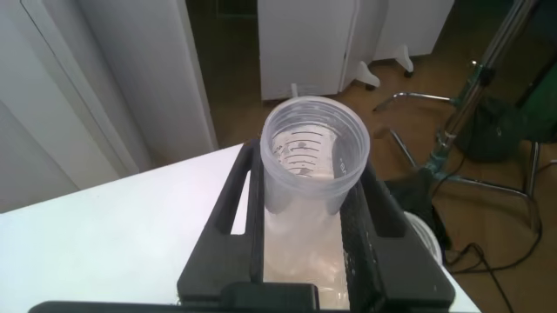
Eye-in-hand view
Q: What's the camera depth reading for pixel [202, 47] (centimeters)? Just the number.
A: 186.1
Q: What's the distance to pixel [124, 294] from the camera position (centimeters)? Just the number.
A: 19.7
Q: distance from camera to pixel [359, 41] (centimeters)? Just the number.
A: 133.6
